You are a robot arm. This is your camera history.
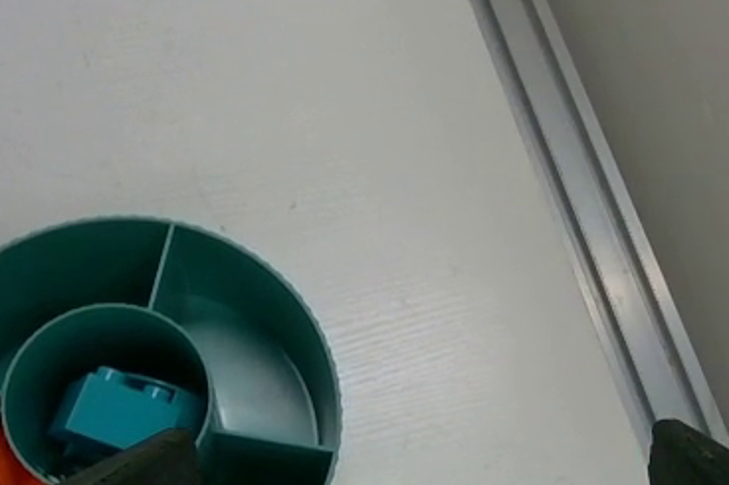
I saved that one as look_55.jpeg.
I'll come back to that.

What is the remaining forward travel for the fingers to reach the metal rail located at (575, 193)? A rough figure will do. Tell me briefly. Looks like 28cm.
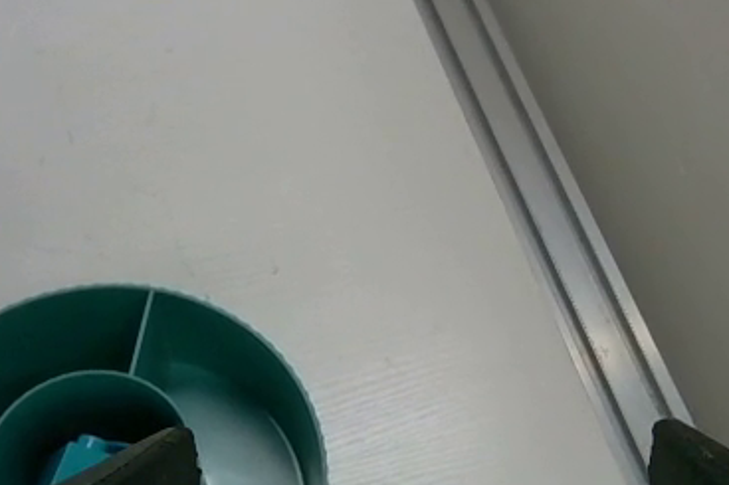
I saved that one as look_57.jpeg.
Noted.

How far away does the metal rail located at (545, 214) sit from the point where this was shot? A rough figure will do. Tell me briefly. It's about 48cm away.
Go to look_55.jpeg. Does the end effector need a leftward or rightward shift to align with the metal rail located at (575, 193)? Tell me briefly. The answer is right.
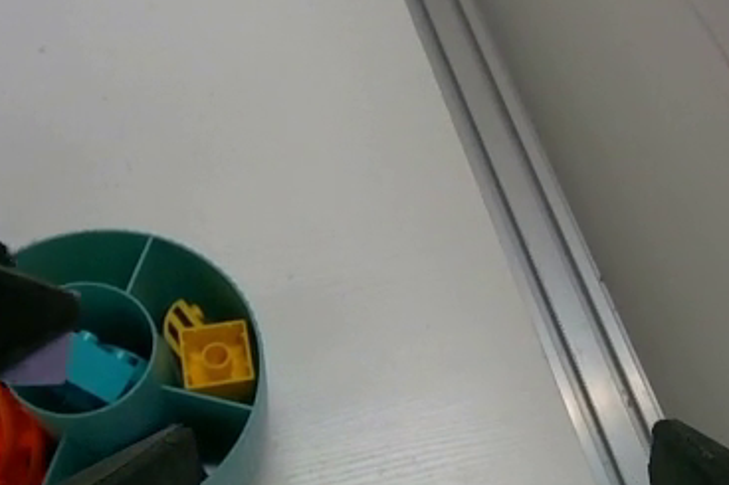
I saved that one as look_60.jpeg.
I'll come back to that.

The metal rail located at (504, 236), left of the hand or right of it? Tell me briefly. Right, as far as I can tell.
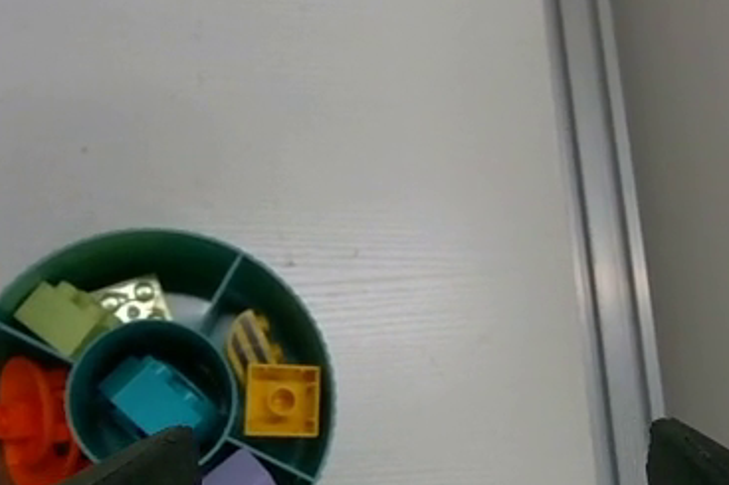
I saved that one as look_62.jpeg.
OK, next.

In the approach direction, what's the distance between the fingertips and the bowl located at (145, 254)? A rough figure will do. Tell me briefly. 17cm from the fingertips.
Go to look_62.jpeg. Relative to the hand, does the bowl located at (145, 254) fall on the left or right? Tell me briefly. That's left.
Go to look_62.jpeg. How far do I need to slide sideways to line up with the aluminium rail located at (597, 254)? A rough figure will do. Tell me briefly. That's 11cm to the right.
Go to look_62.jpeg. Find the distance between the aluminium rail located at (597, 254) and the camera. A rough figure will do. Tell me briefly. 53cm or so.
